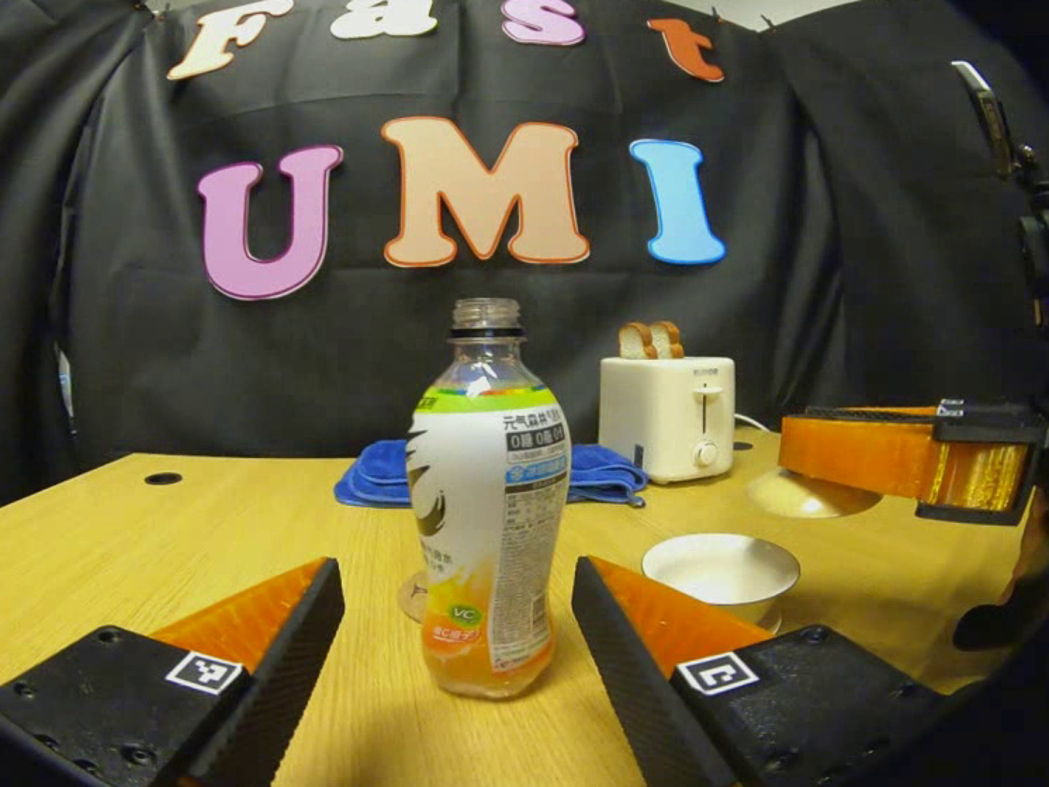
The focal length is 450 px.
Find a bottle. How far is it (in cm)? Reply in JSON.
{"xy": [490, 450], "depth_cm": 14.0}
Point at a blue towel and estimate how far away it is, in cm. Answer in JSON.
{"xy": [608, 478], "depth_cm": 44.3}
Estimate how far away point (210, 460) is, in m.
0.610
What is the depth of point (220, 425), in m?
0.683
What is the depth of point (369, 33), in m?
0.712
